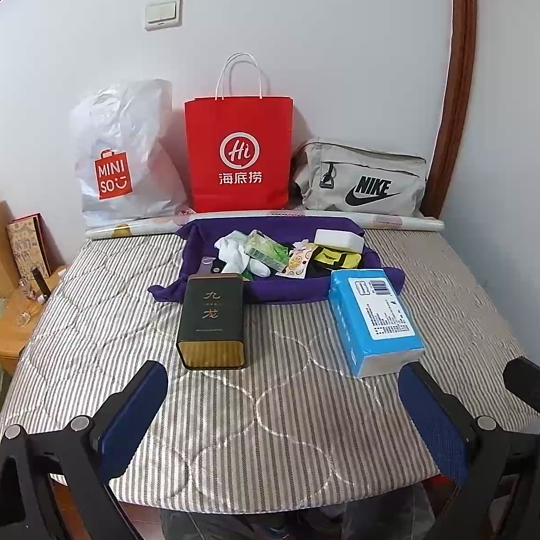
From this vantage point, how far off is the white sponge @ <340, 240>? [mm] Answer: About 484 millimetres from the camera.
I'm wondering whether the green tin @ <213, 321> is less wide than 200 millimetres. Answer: yes
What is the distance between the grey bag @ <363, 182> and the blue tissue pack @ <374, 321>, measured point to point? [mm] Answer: About 395 millimetres.
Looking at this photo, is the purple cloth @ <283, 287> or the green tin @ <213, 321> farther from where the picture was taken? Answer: My answer is the purple cloth.
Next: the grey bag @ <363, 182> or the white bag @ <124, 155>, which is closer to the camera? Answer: The white bag sits closer.
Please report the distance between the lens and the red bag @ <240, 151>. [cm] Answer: It's about 55 centimetres away.
